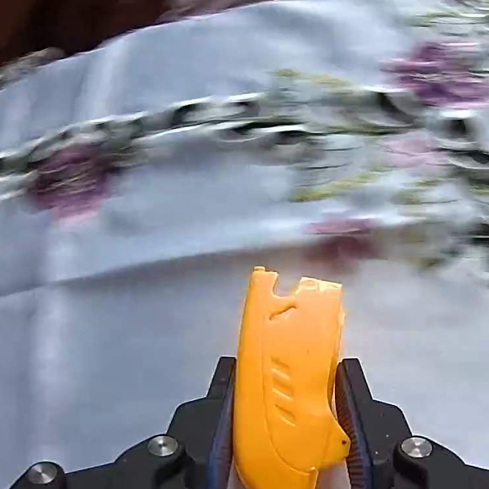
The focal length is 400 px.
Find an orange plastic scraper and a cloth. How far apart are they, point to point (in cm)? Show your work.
Orange plastic scraper: pixel (288, 430), depth ≈ 9.7 cm
Cloth: pixel (29, 280), depth ≈ 16.5 cm
Difference across the image ≈ 12.8 cm
Depth difference = 16.5 - 9.7 = 6.8 cm
Total distance = √(difference across the image² + depth difference²) = √(12.8² + 6.8²) = 14.5 cm
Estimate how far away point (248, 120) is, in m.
0.20
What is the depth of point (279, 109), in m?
0.20
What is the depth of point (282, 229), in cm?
16.5
